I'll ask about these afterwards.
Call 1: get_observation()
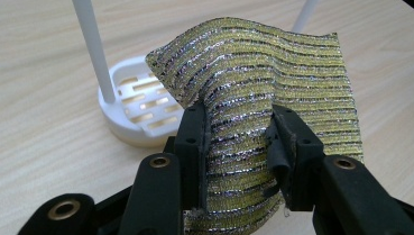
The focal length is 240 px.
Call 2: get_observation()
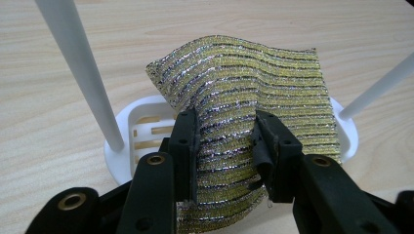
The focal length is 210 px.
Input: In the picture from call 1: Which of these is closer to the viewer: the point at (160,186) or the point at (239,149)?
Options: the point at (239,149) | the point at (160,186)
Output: the point at (160,186)
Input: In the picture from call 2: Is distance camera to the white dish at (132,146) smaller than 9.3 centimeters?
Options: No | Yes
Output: No
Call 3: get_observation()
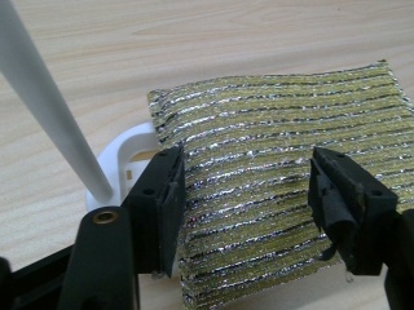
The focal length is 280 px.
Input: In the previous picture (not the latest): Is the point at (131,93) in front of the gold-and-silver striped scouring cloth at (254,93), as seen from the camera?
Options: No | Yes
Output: No
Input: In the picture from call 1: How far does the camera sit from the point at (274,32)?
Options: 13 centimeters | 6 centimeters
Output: 13 centimeters
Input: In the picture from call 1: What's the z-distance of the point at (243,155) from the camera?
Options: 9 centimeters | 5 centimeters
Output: 9 centimeters
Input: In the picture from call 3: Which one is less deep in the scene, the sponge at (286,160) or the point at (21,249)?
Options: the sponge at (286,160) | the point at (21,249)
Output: the sponge at (286,160)
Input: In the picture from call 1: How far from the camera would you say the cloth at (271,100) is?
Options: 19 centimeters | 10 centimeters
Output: 10 centimeters
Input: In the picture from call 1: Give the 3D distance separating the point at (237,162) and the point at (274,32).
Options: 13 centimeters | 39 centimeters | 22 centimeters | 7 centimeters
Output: 7 centimeters
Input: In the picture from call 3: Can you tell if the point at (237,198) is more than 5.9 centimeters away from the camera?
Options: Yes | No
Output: Yes
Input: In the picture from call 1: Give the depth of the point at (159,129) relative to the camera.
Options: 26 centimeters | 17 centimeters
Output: 17 centimeters
